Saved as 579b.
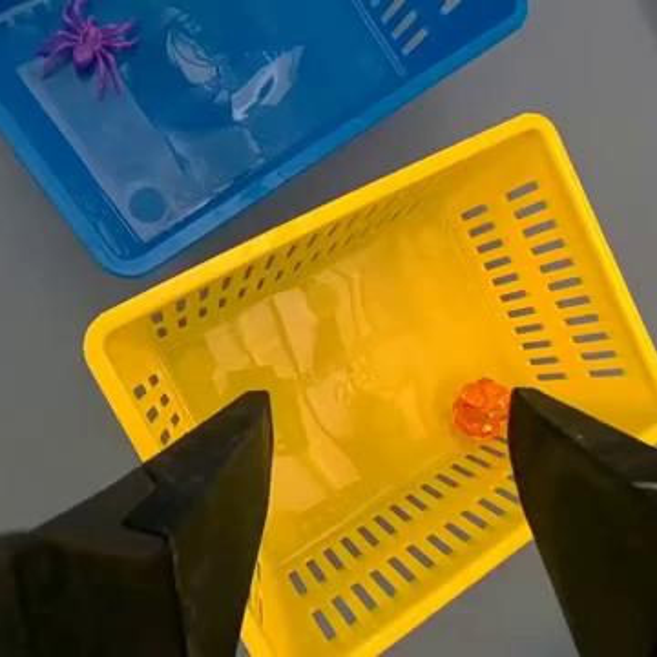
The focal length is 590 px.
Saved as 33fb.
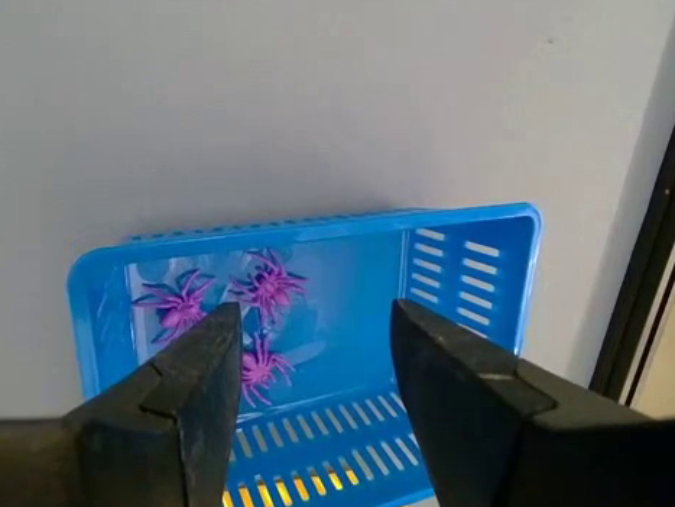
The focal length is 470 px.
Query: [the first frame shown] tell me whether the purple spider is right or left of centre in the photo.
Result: left
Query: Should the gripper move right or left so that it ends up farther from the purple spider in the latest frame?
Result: right
